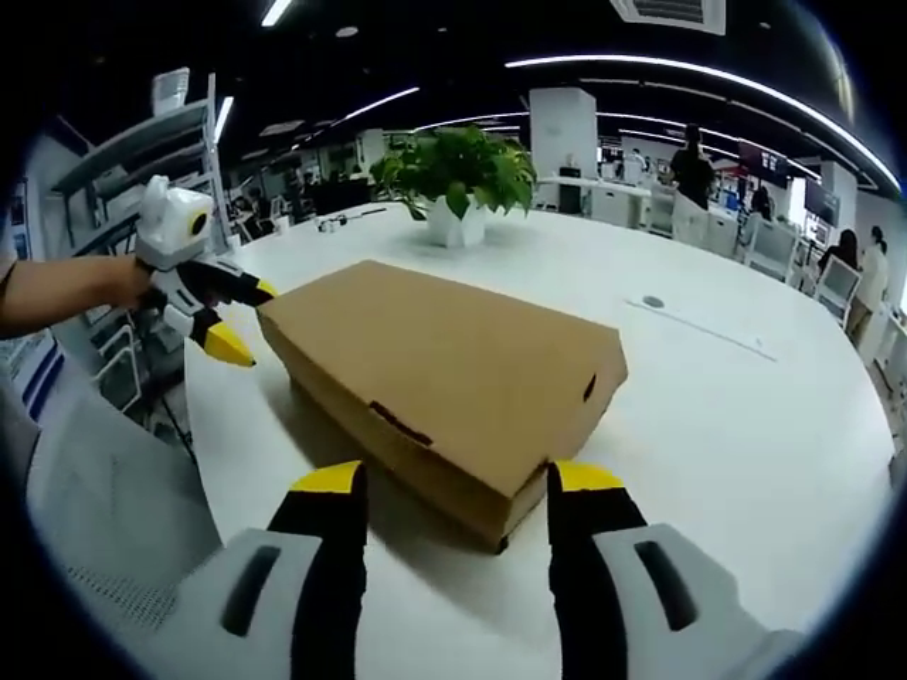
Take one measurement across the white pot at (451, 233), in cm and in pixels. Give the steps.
True size: about 13.5 cm
Edges: (428, 221), (485, 221)
Size in pixels = 485 - 428 = 57 px
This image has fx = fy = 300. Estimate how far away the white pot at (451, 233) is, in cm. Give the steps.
Depth = focal length * true size / size in pixels = 300 * 13.5 / 57 = 71.1 cm
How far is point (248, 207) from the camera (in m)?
4.219
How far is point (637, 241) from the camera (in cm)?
71.2
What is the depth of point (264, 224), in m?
4.184
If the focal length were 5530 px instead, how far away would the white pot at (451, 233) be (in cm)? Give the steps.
Depth = focal length * true size / size in pixels = 5530 * 13.5 / 57 = 1309.7 cm
